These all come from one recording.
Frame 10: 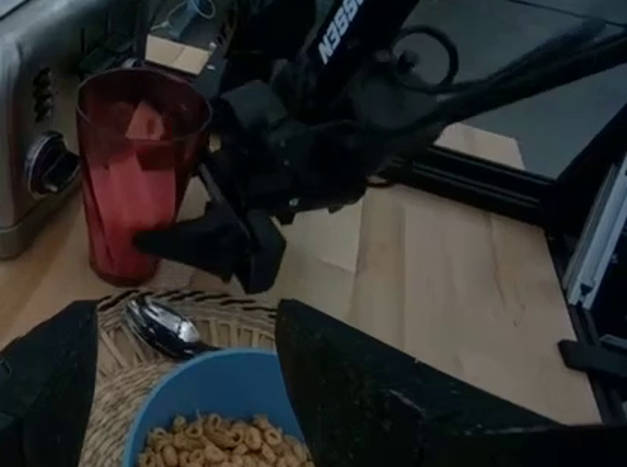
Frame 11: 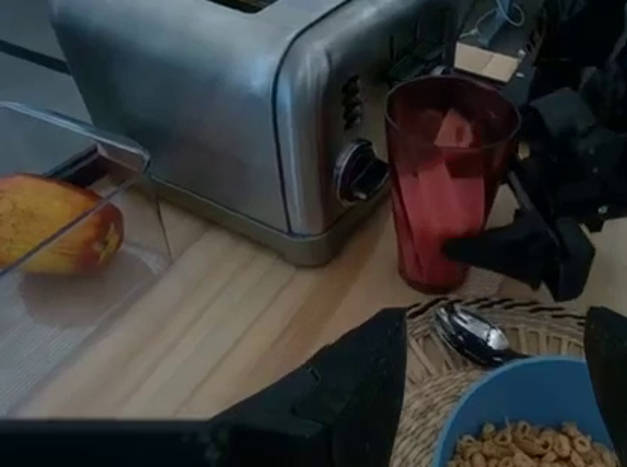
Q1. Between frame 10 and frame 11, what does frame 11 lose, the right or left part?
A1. right

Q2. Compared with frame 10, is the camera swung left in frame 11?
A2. yes

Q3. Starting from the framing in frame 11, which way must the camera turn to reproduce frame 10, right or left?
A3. right

